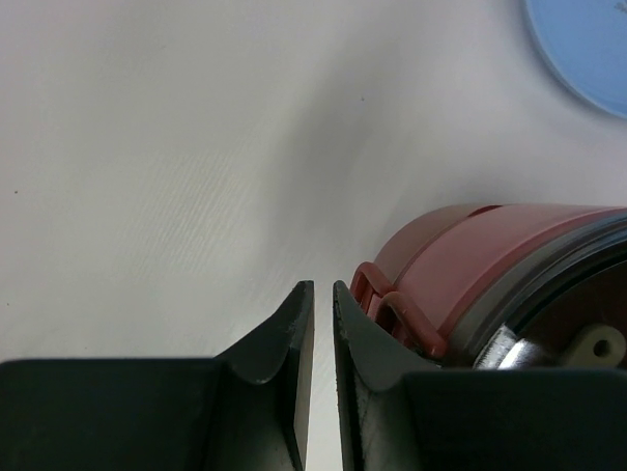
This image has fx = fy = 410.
[request] Range to the spot at 368,177?
A: 23.6 inches B: 50.7 inches C: 5.1 inches D: 11.0 inches
[reply] D
[request] What's farther from the viewpoint: the spot at 463,112 or the spot at 410,368?
A: the spot at 463,112 B: the spot at 410,368
[reply] A
[request] Estimate the distance between the camera and the spot at 82,108.
A: 3.7 inches B: 7.5 inches C: 10.7 inches D: 5.2 inches
[reply] C
